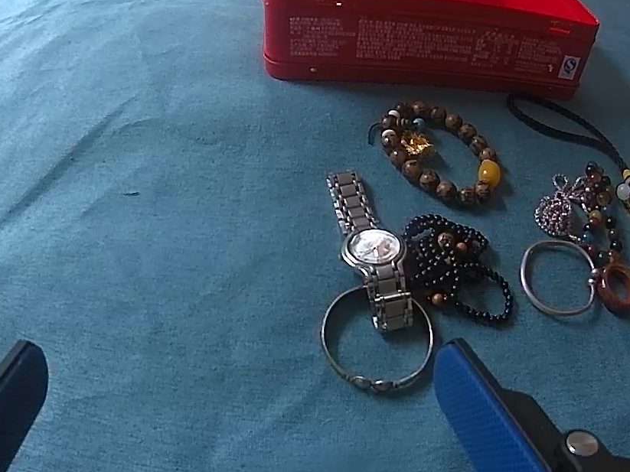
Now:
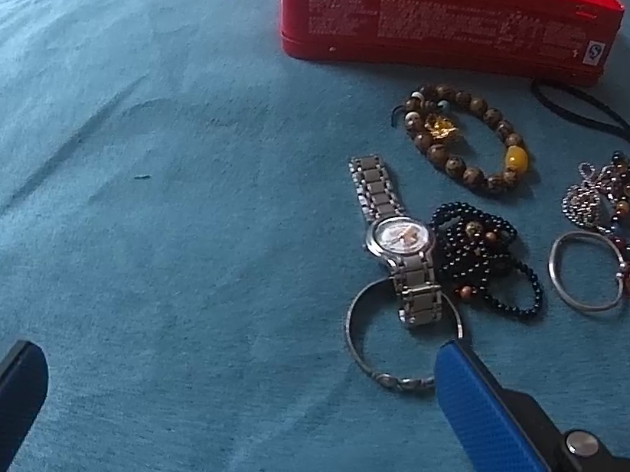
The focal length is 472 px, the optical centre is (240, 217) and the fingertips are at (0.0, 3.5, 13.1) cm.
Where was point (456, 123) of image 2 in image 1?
[431, 139]
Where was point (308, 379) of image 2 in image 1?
[286, 380]
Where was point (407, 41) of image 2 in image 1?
[385, 61]
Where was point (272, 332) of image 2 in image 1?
[253, 337]
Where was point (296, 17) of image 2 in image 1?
[278, 40]
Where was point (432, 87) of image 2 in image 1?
[409, 105]
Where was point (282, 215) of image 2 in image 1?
[263, 228]
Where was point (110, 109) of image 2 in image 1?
[101, 128]
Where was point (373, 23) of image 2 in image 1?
[352, 44]
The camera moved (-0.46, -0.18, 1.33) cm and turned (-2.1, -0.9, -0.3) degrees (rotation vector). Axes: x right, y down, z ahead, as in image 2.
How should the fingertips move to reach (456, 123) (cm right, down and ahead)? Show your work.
Same point in image 1: (431, 139)
Lens distortion: too large to triangulate
Depth by eye ≈ 25.1 cm
Right of the camera ≈ 12.6 cm
Down from the camera ≈ -5.5 cm
From the fingertips = (right, down, depth) − fingertips = (12.6, -5.5, 25.1) − (0.0, 3.5, 13.1) = (12.6, -9.0, 12.0) cm
Between the fingers? no
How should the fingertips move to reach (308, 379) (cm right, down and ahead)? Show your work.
Same point in image 1: (286, 380)
Lens distortion: too large to triangulate
Depth by eye ≈ 17.1 cm
Right of the camera ≈ 2.6 cm
Down from the camera ≈ 6.2 cm
From the fingertips = (right, down, depth) − fingertips = (2.6, 6.2, 17.1) − (0.0, 3.5, 13.1) = (2.6, 2.7, 4.0) cm
Between the fingers? no
